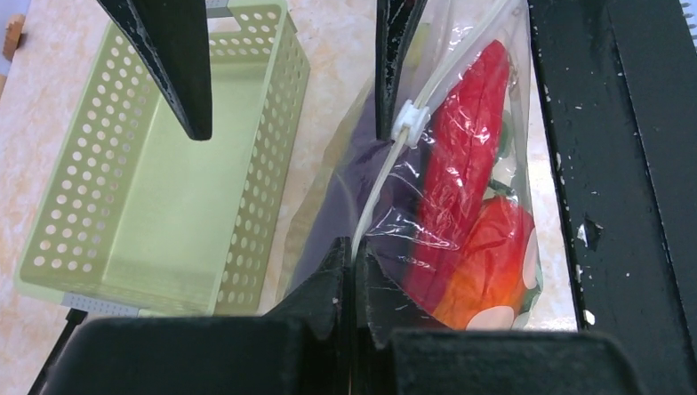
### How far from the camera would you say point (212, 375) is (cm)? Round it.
3 cm

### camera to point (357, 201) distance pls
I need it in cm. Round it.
16 cm

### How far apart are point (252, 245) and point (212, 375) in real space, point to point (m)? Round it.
0.31 m

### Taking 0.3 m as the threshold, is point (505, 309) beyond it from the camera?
no

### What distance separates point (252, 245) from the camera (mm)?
330 mm

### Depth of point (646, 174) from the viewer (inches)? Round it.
12 in

